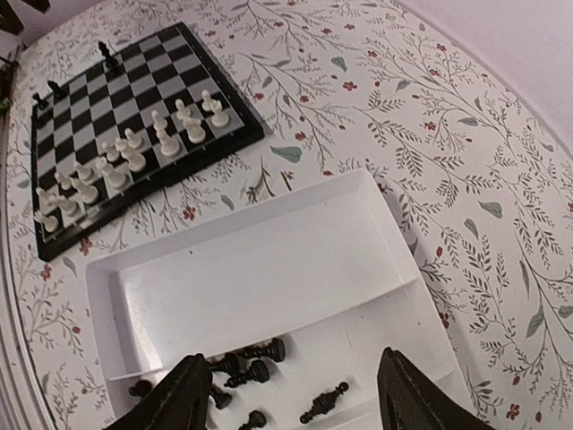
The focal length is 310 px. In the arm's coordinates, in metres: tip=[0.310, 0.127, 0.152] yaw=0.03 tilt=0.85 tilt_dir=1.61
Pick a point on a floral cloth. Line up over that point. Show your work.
Floral cloth: pixel (356, 87)
Where the gripper would land: (293, 351)
Offset right in the image ≈ 0.084 m
Offset up in the image ≈ 0.285 m
Image right, in the arm's axes = (cos(yaw), sin(yaw)) = (cos(0.03), sin(0.03)) = (1.000, 0.030)
Image up, in the arm's axes = (-sin(yaw), cos(yaw)) = (-0.030, 1.000)
Move = offset right × image right + offset up × image up = 0.084 × (1.000, 0.030) + 0.285 × (-0.030, 1.000) = (0.075, 0.288) m
Goal = tip + move = (0.310, 0.127) + (0.075, 0.288) = (0.385, 0.415) m
Length of the move = √(0.075² + 0.288²) = 0.298 m
Lined up before the move (within 0.02 m)? 0.298 ≥ 0.02, so no
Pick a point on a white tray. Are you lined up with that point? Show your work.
White tray: pixel (311, 268)
Where the gripper would land: (293, 351)
Offset right in the image ≈ 0.017 m
Offset up in the image ≈ 0.070 m
Image right, in the arm's axes = (cos(yaw), sin(yaw)) = (cos(0.03), sin(0.03)) = (1.000, 0.030)
Image up, in the arm's axes = (-sin(yaw), cos(yaw)) = (-0.030, 1.000)
Move = offset right × image right + offset up × image up = 0.017 × (1.000, 0.030) + 0.070 × (-0.030, 1.000) = (0.015, 0.071) m
Goal = tip + move = (0.310, 0.127) + (0.015, 0.071) = (0.325, 0.198) m
Length of the move = √(0.015² + 0.071²) = 0.073 m
Lined up (within 0.02 m)? 0.073 ≥ 0.02, so no
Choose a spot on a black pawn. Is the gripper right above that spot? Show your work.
Black pawn: pixel (325, 402)
Where the gripper would land: (293, 351)
Offset right in the image ≈ 0.024 m
Offset up in the image ≈ -0.042 m
Image right, in the arm's axes = (cos(yaw), sin(yaw)) = (cos(0.03), sin(0.03)) = (1.000, 0.030)
Image up, in the arm's axes = (-sin(yaw), cos(yaw)) = (-0.030, 1.000)
Move = offset right × image right + offset up × image up = 0.024 × (1.000, 0.030) + (-0.042) × (-0.030, 1.000) = (0.025, -0.041) m
Goal = tip + move = (0.310, 0.127) + (0.025, -0.041) = (0.335, 0.086) m
Length of the move = √(0.025² + (-0.041)²) = 0.048 m
Lined up (within 0.02 m)? 0.048 ≥ 0.02, so no
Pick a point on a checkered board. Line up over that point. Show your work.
Checkered board: pixel (166, 67)
Where the gripper would land: (293, 351)
Offset right in the image ≈ -0.159 m
Offset up in the image ≈ 0.328 m
Image right, in the arm's axes = (cos(yaw), sin(yaw)) = (cos(0.03), sin(0.03)) = (1.000, 0.030)
Image up, in the arm's axes = (-sin(yaw), cos(yaw)) = (-0.030, 1.000)
Move = offset right × image right + offset up × image up = -0.159 × (1.000, 0.030) + 0.328 × (-0.030, 1.000) = (-0.169, 0.323) m
Goal = tip + move = (0.310, 0.127) + (-0.169, 0.323) = (0.141, 0.450) m
Length of the move = √((-0.169)² + 0.323²) = 0.365 m
Lined up before the move (within 0.02 m)? 0.365 ≥ 0.02, so no
